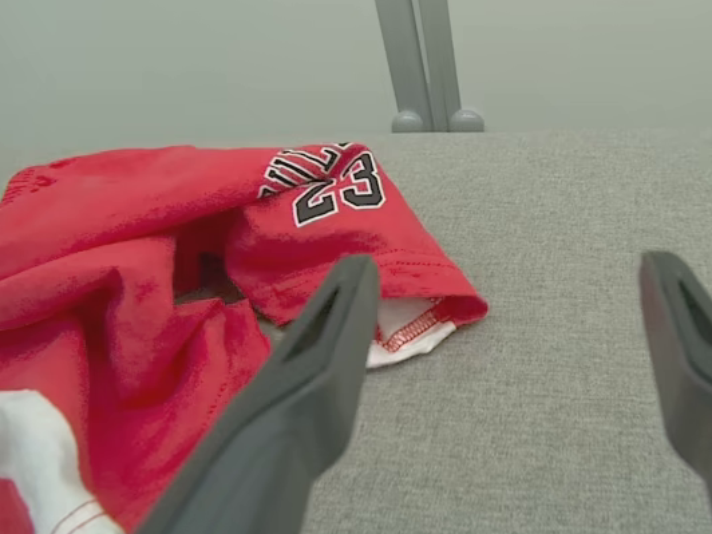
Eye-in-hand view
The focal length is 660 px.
### Is the spot at pixel <613, 349> or the spot at pixel <376, 38> the nearer one?
Pretty sure it's the spot at pixel <613, 349>.

### Is the spot at pixel <31, 396> or the spot at pixel <589, 252> the nearer one?
Pretty sure it's the spot at pixel <31, 396>.

### Is the spot at pixel <530, 171> or the spot at pixel <75, 411> the nearer one?
Pretty sure it's the spot at pixel <75, 411>.

